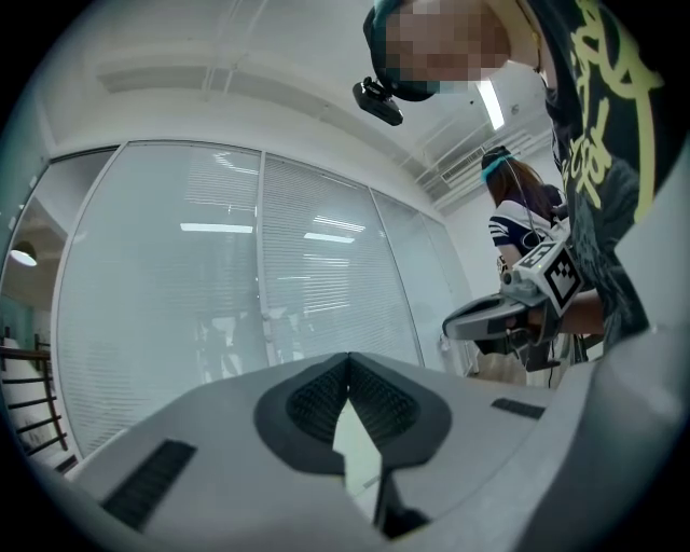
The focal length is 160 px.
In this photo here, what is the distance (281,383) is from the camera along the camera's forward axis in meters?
0.063

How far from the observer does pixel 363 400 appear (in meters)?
0.085

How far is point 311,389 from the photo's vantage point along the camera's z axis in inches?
2.66

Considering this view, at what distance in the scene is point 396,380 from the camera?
0.069 m

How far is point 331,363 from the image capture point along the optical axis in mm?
92

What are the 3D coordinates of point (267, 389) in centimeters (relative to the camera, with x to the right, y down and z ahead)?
(-3.5, 4.9, 5.6)

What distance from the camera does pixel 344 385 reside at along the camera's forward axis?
9.6cm

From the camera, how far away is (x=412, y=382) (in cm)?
6.5

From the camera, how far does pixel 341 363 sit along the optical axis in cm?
9.6

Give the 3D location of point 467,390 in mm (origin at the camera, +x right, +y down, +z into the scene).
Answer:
(50, 50, 52)

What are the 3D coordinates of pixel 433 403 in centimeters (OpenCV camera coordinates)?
(3.1, 4.8, 4.7)

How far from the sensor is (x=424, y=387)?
2.32 inches
